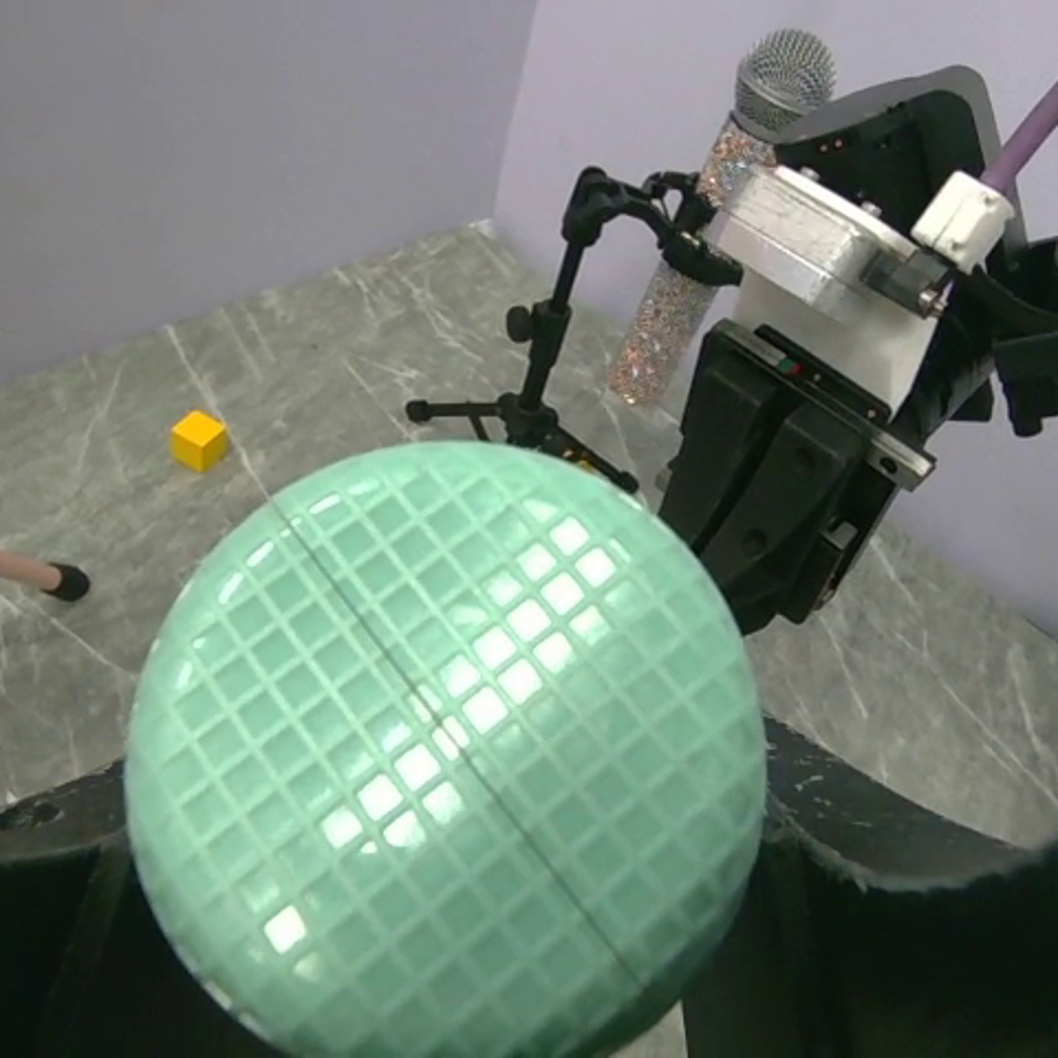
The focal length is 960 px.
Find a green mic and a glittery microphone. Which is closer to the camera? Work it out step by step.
Green mic: pixel (448, 732), depth ≈ 7.2 cm
Glittery microphone: pixel (785, 71), depth ≈ 47.3 cm
Depths: 7.2 < 47.3
Answer: green mic
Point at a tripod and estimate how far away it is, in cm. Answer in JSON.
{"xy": [605, 199], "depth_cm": 50.1}
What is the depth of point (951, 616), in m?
0.714
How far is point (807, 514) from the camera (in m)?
0.288
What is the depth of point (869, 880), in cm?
5.2
